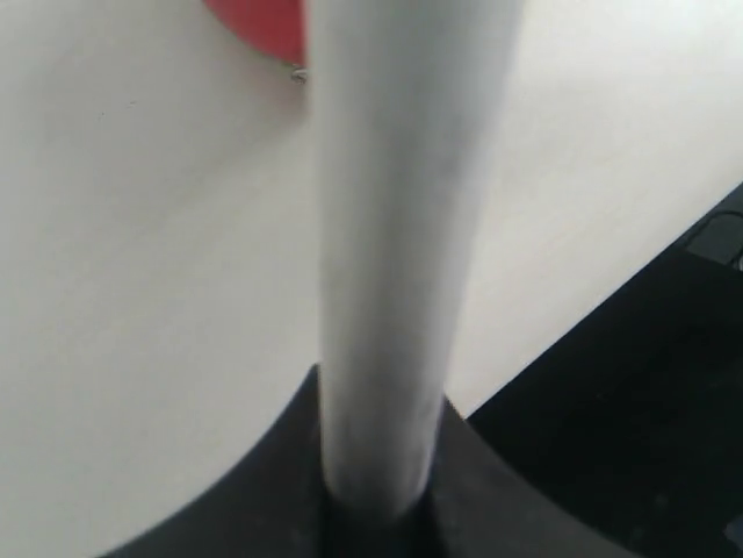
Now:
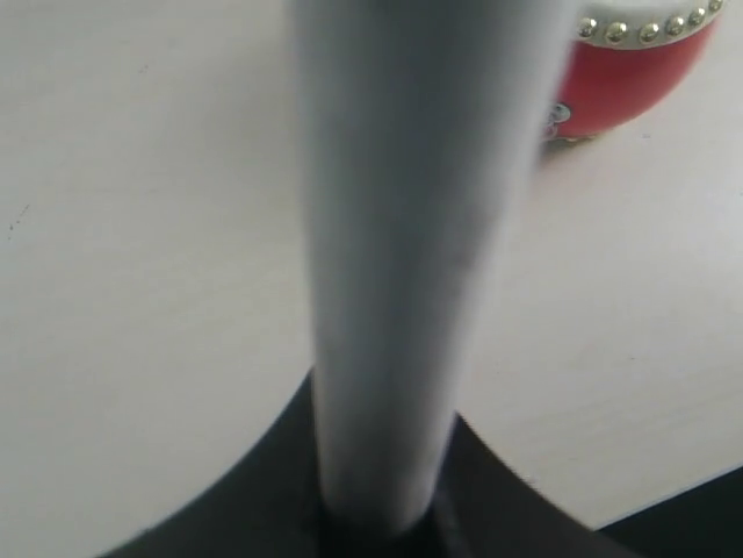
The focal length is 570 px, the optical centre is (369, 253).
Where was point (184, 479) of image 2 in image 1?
[73, 525]
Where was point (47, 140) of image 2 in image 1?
out of view
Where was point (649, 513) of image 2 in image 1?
[499, 401]
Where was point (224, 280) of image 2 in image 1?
[35, 324]
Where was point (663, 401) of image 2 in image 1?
[493, 302]
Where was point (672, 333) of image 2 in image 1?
[490, 237]
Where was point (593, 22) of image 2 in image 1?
out of view
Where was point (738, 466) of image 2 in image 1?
[565, 338]
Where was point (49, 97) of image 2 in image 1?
out of view
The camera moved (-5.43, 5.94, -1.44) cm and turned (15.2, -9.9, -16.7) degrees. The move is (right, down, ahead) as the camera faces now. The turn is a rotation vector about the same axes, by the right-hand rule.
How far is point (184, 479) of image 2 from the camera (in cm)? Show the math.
Match in image 1: (73, 525)
Lens distortion: small
Without the rotation = (73, 525) rotated by (-15.2, 9.9, 16.7) degrees = (64, 607)
Parallax in y = 607 - 479 = 128 px
Pixels from centre = 607 - 253 = 354 px
Depth = (focal length * move down - pixels from centre * move ahead) / parallax = (570 * 5.94 - 354 * (-1.44)) / 128 = (3385.8 - (-509.76)) / 128 = 3895.56 / 128 = 30.4 cm
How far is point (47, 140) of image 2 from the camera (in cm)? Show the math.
Match in image 1: out of view, so can't triangulate
Estimated depth ≈ 36.3 cm
